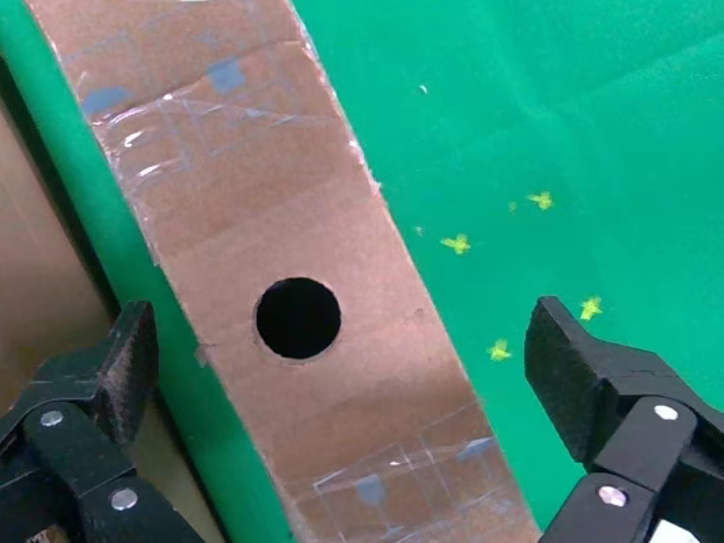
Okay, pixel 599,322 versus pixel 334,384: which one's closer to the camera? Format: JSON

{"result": "pixel 334,384"}

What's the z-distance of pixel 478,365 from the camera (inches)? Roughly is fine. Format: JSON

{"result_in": 16}

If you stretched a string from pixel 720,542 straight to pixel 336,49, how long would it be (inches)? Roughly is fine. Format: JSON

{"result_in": 13}

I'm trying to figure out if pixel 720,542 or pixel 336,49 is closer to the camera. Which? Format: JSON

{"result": "pixel 720,542"}

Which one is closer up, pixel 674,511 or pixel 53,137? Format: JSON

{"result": "pixel 674,511"}

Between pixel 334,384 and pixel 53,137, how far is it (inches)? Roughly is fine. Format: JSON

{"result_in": 12}

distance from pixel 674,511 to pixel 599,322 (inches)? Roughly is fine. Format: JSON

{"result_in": 12}

